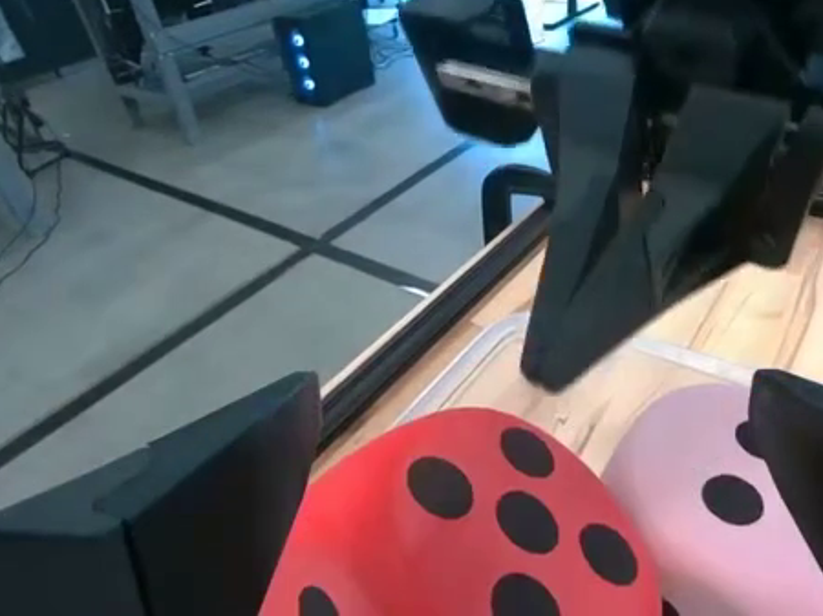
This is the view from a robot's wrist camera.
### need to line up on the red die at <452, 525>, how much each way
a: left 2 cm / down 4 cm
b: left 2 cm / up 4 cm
a

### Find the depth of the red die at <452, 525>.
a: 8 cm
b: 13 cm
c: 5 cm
b

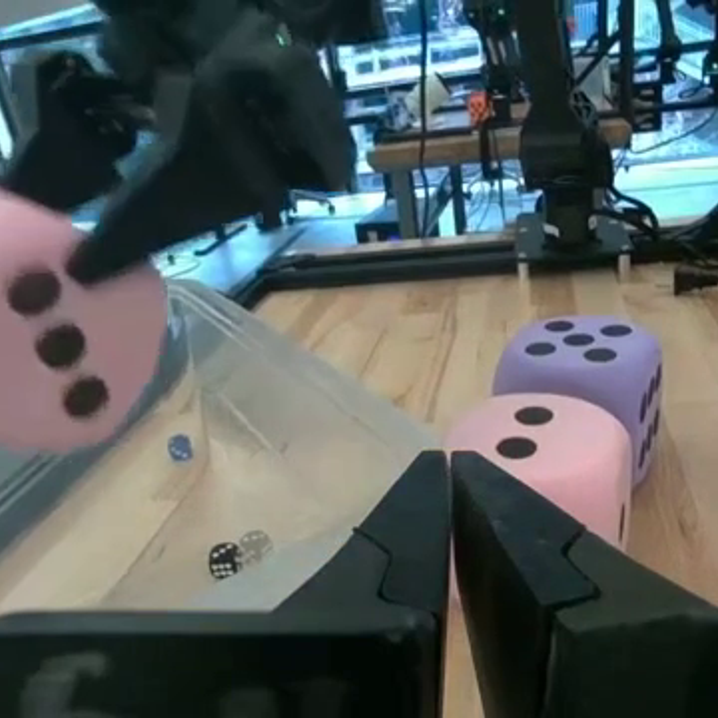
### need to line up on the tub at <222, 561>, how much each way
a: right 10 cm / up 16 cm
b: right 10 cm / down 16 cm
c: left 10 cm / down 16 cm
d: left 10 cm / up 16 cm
c

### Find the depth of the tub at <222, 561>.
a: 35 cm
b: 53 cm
a

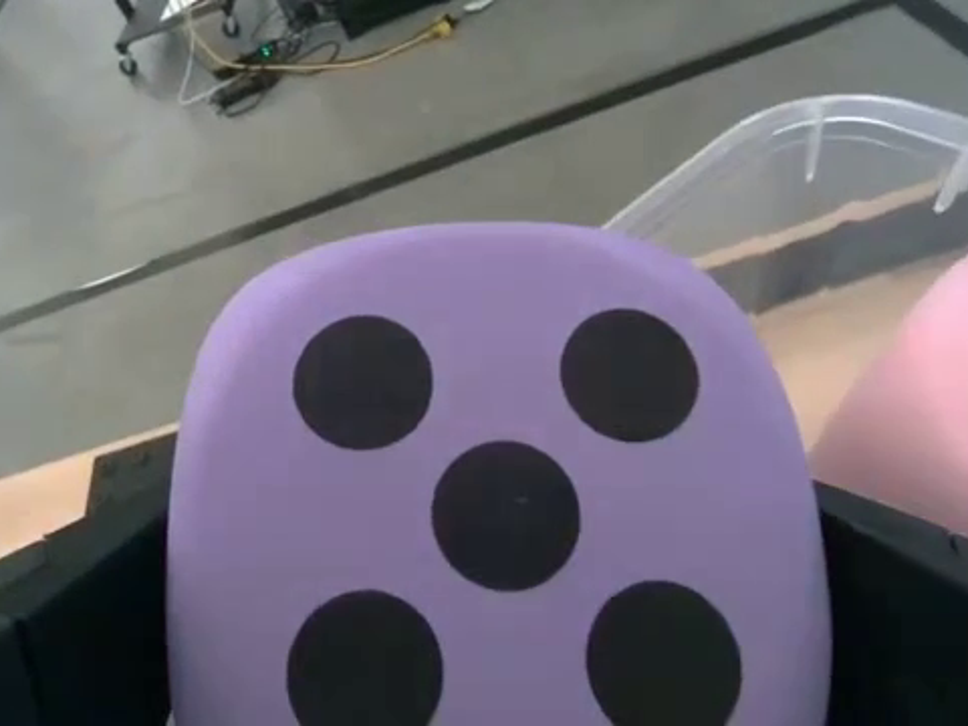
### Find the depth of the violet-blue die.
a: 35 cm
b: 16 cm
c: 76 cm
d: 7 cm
d

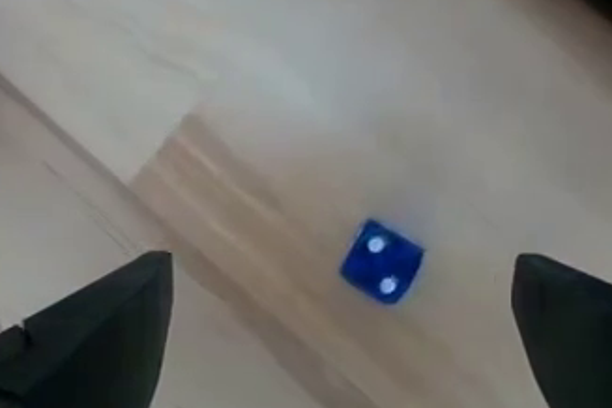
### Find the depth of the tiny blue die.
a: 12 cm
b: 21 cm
a

